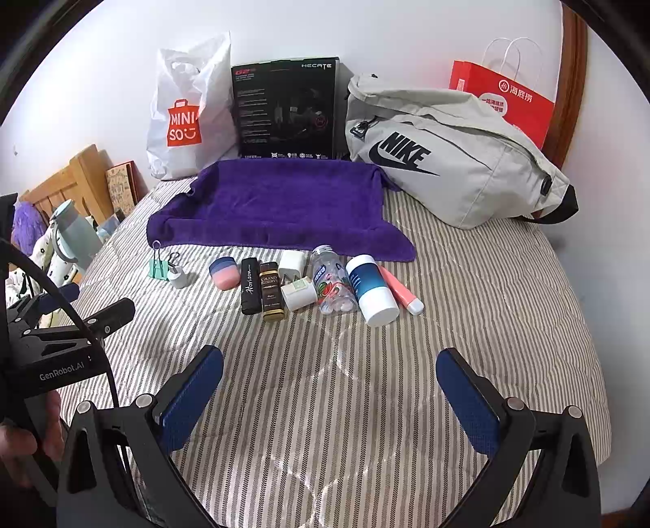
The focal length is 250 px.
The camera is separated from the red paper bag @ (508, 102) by 30.8 cm.
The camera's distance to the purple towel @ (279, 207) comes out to 38.4 cm.
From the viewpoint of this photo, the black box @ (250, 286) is 27.6 cm away.
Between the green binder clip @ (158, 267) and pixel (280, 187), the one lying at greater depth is pixel (280, 187).
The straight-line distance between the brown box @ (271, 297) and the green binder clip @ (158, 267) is 18.1 cm.
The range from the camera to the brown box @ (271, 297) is 26.7 cm.
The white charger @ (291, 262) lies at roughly 28.1 cm from the camera.
